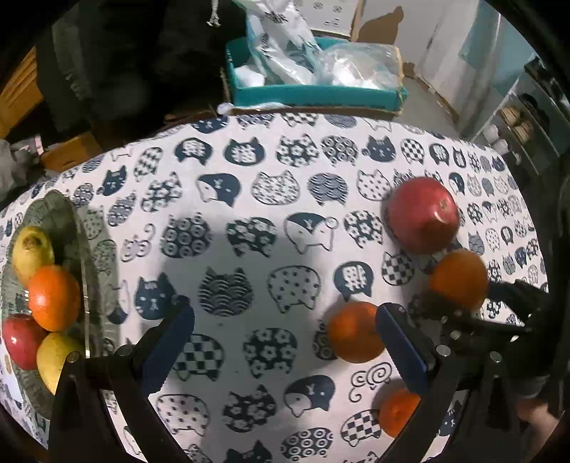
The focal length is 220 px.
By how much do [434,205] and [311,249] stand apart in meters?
0.110

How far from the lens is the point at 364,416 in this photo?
0.126m

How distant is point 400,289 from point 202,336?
169 millimetres

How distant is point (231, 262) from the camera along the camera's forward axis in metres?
0.154

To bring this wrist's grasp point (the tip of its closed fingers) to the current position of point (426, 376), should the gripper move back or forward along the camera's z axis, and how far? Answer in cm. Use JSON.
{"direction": "back", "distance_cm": 7.7}

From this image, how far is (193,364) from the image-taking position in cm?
12.0

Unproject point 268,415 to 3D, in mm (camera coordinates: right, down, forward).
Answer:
(-11, 125, 119)

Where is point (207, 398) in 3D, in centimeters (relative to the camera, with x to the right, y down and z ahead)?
(-5.1, 10.6, 11.1)

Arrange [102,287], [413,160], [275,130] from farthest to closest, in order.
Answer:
1. [413,160]
2. [275,130]
3. [102,287]

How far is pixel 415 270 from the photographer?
18.4cm

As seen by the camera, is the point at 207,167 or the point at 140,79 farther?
the point at 140,79

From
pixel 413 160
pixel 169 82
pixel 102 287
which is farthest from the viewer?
pixel 169 82

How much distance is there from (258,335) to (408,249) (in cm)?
15.0

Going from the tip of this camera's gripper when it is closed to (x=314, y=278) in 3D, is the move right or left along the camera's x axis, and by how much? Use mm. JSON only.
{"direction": "right", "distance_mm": 24}

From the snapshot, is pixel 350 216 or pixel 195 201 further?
pixel 350 216

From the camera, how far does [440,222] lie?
0.144 m

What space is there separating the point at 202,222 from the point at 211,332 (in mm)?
79

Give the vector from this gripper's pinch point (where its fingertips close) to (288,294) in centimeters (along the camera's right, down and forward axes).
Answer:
(0.4, 0.5, 2.8)

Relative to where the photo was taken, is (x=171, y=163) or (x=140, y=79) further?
(x=140, y=79)

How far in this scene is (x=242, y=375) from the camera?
0.412ft

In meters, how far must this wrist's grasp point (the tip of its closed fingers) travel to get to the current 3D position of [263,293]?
0.027

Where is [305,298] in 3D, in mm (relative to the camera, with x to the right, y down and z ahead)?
(17, 44, 160)

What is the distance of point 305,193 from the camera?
19.1 cm

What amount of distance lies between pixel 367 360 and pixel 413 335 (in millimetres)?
64

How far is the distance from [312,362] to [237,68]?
20.36 inches

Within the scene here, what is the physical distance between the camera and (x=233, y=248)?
6.22 inches

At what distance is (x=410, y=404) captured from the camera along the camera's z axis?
106 millimetres
